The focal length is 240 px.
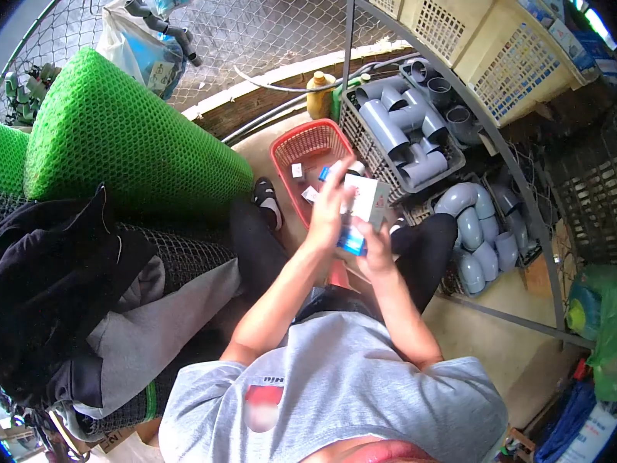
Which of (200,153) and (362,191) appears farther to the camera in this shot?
(200,153)

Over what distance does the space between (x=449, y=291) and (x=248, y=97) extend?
1359 mm

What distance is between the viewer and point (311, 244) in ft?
1.236

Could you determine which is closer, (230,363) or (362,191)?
(230,363)

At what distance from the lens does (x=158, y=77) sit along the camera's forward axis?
556 mm

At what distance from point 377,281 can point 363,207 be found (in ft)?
0.436

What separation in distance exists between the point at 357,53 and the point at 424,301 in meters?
1.347

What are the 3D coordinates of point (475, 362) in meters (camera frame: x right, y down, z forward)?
(0.280, 0.216, 0.277)

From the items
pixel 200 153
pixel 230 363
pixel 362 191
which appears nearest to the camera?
pixel 230 363

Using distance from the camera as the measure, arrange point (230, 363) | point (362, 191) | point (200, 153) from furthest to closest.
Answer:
point (200, 153) > point (362, 191) > point (230, 363)

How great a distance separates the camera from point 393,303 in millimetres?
394

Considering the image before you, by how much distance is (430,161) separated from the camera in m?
0.801

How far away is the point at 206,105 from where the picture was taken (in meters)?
1.024

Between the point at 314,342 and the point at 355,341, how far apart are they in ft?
0.327

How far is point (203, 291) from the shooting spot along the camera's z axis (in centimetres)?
47.1

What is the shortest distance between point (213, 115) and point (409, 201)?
1067 millimetres

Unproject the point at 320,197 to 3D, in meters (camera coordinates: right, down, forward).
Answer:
(0.020, -0.055, 0.383)

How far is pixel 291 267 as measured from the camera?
390mm

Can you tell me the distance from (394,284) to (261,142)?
3.523 feet

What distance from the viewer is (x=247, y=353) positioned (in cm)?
34.3

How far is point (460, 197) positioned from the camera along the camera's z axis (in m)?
0.798

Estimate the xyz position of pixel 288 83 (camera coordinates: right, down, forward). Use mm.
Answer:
(-100, -772, 1064)
